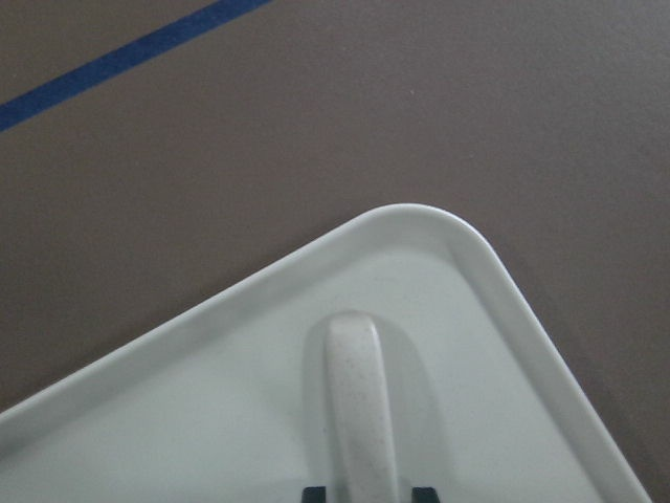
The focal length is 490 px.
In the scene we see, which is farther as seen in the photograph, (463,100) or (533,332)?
(463,100)

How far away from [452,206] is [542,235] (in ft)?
0.115

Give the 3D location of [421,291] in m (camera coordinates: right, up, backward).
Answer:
(0.030, -0.013, -0.173)

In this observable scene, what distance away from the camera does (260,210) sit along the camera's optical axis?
177mm

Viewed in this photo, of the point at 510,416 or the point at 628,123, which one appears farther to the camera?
the point at 628,123

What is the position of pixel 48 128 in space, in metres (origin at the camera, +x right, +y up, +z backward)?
(-0.106, 0.046, -0.179)

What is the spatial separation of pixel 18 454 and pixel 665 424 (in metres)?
0.219

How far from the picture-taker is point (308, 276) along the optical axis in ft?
0.559

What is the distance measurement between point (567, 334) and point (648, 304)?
0.110ft

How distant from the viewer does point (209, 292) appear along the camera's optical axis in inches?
6.72

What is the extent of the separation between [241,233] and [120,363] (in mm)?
58

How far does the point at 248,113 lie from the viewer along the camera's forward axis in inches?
7.25

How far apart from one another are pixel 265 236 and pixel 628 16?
17.6 centimetres

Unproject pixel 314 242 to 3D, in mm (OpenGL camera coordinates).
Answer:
(-7, 4, -164)

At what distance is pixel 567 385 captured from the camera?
16.6 cm

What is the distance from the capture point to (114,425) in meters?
0.159

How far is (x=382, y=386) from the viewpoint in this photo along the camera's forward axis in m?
0.164

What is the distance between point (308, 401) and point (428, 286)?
2.28 inches

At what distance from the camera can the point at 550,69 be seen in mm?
194

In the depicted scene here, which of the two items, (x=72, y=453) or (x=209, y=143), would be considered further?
(x=209, y=143)

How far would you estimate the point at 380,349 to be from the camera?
168 millimetres
